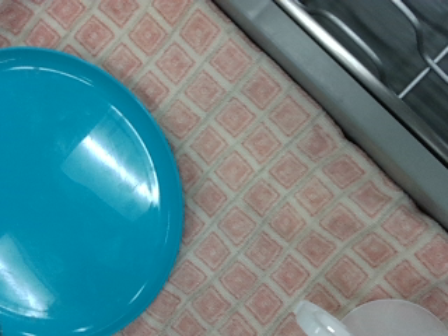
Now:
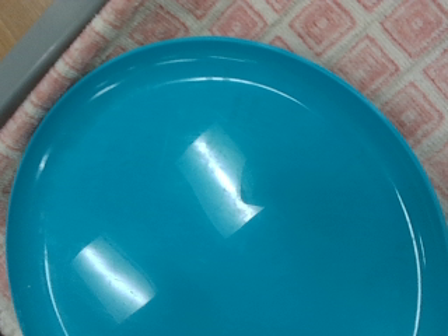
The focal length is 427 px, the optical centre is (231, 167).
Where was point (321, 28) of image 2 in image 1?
[93, 39]
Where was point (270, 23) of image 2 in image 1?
[62, 36]
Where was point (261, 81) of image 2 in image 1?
[59, 74]
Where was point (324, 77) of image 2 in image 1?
[92, 70]
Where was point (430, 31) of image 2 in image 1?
[156, 39]
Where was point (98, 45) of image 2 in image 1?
out of view
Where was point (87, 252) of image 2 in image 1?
out of view
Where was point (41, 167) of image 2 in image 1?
out of view
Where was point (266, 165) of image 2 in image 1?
[69, 128]
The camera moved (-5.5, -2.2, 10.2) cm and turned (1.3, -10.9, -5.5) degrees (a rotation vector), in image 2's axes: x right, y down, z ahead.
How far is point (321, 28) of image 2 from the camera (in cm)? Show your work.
Same point in image 1: (93, 39)
Lens distortion: small
Corrected for the turn = (93, 39) rotated by (-1.3, 10.9, 5.5) degrees = (191, 46)
Disparity in x = 191 - 321 = -130 px
Pixels from centre = 191 - 231 = -40 px
Depth = (focal length * move right - pixels from centre * move ahead) / disparity = (427 * (-5.5) - (-40) * 10.2) / (-130) = (-2348.5 - (-408)) / (-130) = -1940.5 / (-130) = 14.9 cm
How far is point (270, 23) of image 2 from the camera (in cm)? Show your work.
Same point in image 1: (62, 36)
Lens distortion: small
Corrected for the turn = (62, 36) rotated by (-1.3, 10.9, 5.5) degrees = (163, 42)
Disparity in x = 163 - 270 = -107 px
Pixels from centre = 163 - 231 = -68 px
Depth = (focal length * move right - pixels from centre * move ahead) / disparity = (427 * (-5.5) - (-68) * 10.2) / (-107) = (-2348.5 - (-693.6)) / (-107) = -1654.9 / (-107) = 15.5 cm
